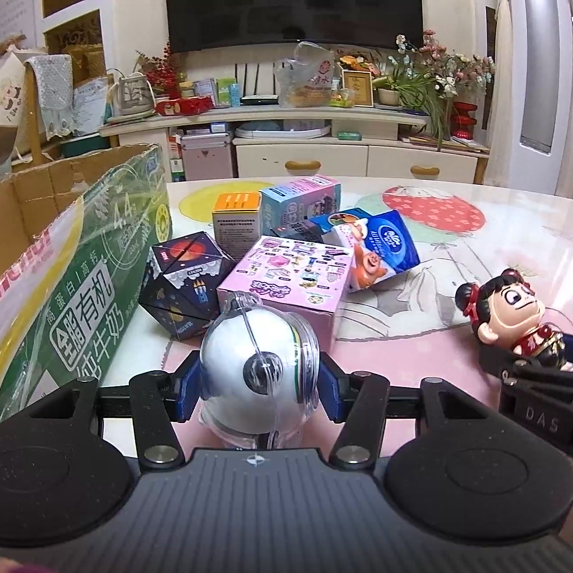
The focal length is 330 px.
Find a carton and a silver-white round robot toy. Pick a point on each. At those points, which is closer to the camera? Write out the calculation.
Carton: pixel (185, 269), depth: about 19.4 cm
Silver-white round robot toy: pixel (258, 355), depth: about 12.0 cm
Depths: 12.0 < 19.4
Answer: silver-white round robot toy
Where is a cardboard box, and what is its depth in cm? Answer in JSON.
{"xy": [300, 277], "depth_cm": 19.1}
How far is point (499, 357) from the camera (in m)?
0.149
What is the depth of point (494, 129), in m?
1.051
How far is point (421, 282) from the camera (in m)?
0.250
